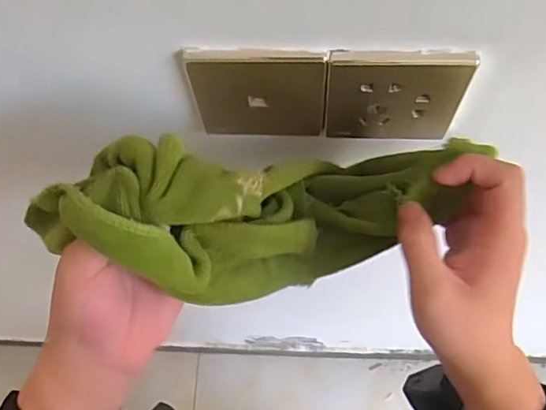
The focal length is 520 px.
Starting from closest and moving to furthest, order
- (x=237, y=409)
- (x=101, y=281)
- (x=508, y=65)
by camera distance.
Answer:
(x=101, y=281)
(x=237, y=409)
(x=508, y=65)

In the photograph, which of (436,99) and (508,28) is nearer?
(436,99)

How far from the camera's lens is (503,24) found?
2124 mm

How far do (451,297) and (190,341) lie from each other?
3.576 ft

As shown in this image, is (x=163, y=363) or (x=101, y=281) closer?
(x=101, y=281)

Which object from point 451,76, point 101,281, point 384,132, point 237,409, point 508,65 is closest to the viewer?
point 101,281

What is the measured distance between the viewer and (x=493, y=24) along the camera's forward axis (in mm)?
2160

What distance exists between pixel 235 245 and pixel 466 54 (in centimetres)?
17.5

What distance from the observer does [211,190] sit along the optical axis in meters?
0.281

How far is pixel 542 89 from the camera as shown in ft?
6.523

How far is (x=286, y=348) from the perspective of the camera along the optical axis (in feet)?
4.189

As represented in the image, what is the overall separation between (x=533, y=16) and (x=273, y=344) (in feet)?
5.495

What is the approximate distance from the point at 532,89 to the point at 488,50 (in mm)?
240

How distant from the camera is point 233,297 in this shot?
0.322 m

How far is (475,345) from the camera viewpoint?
0.945 feet

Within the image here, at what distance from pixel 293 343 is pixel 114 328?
101.4 cm

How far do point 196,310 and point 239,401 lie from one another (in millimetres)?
250

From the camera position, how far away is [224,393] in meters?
1.283

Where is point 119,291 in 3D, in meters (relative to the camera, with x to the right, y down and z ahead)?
(-0.086, 0.048, 0.289)

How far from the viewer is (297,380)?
4.254 ft

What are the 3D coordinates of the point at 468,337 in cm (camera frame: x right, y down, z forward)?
(10.8, 7.4, 28.8)

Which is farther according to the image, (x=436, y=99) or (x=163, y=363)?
(x=163, y=363)

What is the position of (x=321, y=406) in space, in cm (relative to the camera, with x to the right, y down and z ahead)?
(12.1, 50.1, 129.0)
